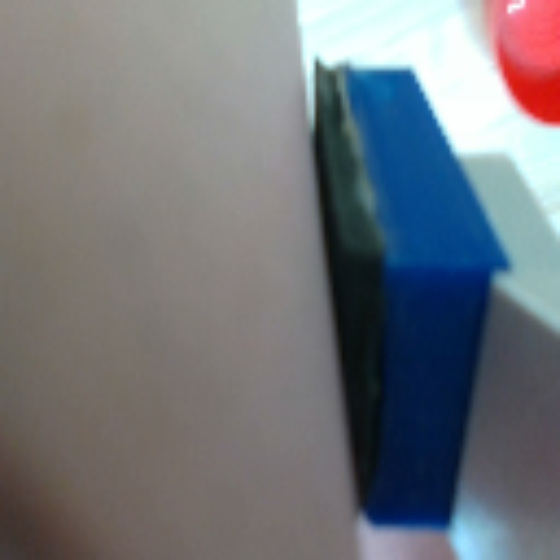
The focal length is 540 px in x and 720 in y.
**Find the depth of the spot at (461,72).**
16.3 in

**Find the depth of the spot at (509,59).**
15.7 in

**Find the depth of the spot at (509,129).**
16.8 in

